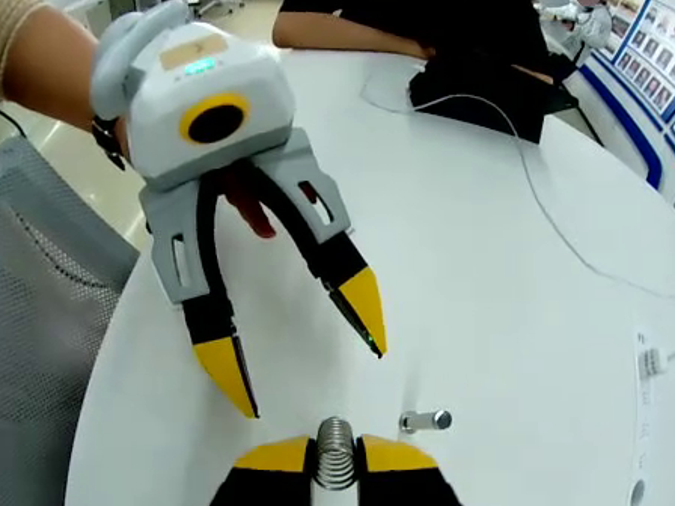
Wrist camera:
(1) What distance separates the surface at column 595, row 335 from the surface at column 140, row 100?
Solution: approximately 42.2 cm
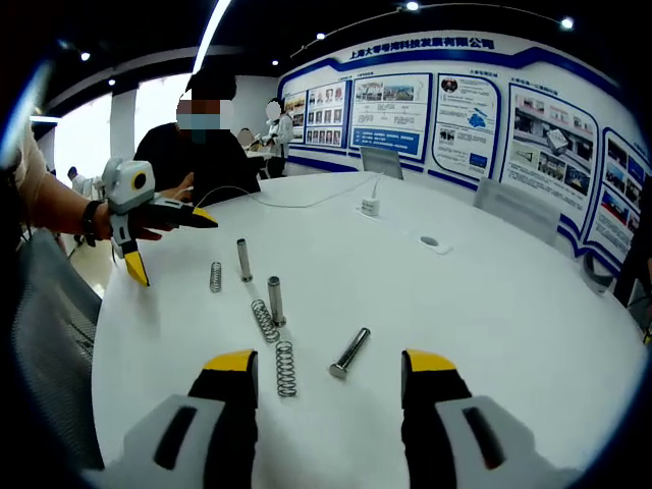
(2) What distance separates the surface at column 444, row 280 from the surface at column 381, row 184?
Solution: approximately 67.1 cm
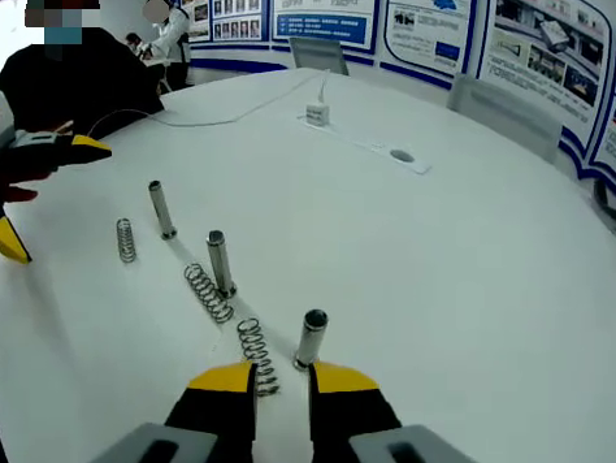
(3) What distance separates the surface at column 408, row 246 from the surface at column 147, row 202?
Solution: approximately 28.6 cm
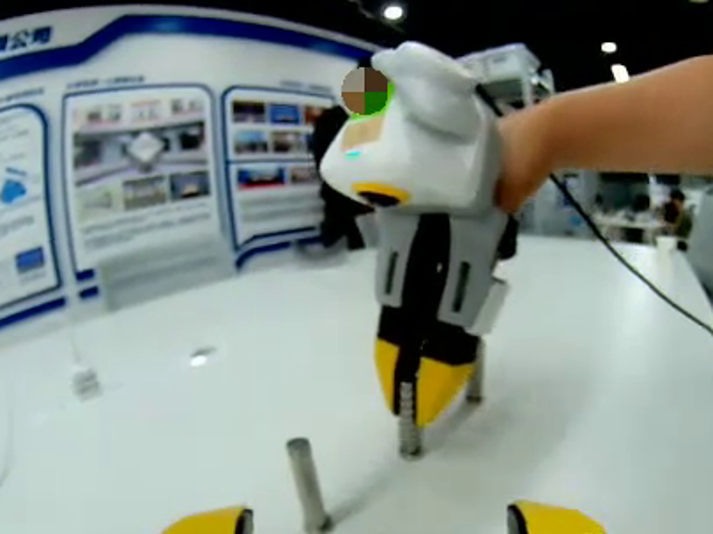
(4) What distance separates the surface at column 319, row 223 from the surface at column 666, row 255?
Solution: approximately 234.9 cm
